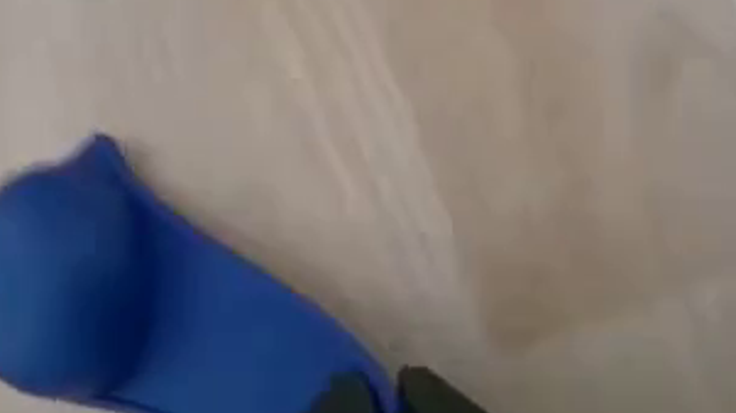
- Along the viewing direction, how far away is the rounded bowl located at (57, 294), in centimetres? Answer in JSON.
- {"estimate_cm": 13.1}
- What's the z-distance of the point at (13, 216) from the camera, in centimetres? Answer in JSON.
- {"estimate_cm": 13.6}
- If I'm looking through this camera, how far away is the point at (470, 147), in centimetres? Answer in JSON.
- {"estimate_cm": 12.0}
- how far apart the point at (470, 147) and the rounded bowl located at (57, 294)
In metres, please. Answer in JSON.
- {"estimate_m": 0.073}
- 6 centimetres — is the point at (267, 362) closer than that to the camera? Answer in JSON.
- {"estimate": false}
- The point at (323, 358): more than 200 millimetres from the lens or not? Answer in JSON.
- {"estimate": false}
